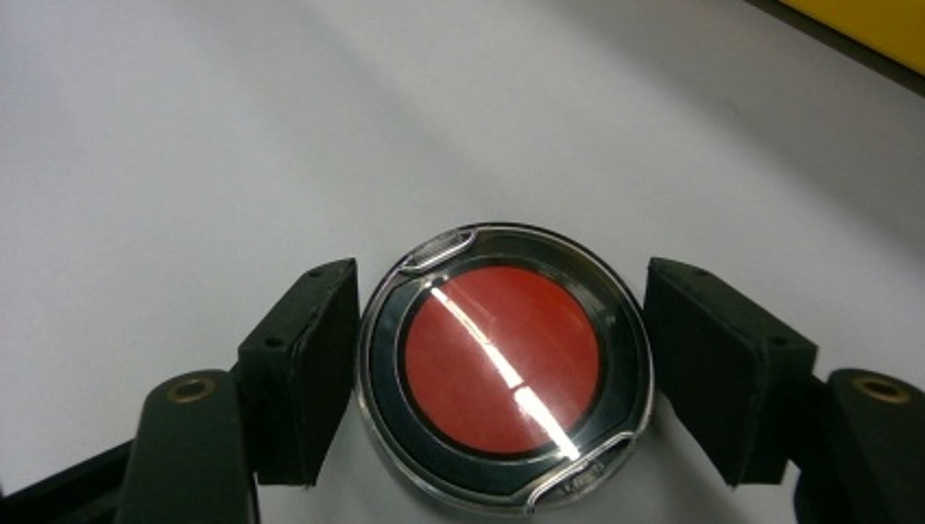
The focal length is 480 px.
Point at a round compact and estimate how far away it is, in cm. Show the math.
Position in the image: (505, 361)
Edges: (358, 367), (651, 367)
Size in pixels = 651 − 358 = 293 px
Physical size ≈ 5.1 cm
Depth = focal length × physical size ÷ size in pixels = 480 × 5.1 ÷ 293 = 8.4 cm
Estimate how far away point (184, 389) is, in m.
0.062
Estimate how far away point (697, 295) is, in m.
0.074
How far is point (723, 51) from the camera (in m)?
0.151
